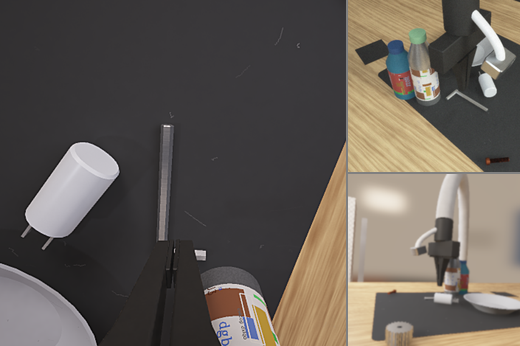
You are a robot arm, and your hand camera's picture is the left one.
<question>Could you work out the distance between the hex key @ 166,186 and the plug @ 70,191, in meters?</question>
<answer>Approx. 0.048m</answer>
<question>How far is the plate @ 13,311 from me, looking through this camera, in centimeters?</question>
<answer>Approx. 17.8cm</answer>
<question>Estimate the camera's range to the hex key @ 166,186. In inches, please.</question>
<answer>Approx. 5.3in</answer>
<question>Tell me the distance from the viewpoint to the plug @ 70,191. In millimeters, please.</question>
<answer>Approx. 117mm</answer>
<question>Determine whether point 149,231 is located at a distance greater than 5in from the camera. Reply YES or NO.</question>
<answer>YES</answer>
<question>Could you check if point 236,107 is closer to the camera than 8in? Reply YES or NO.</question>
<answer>YES</answer>
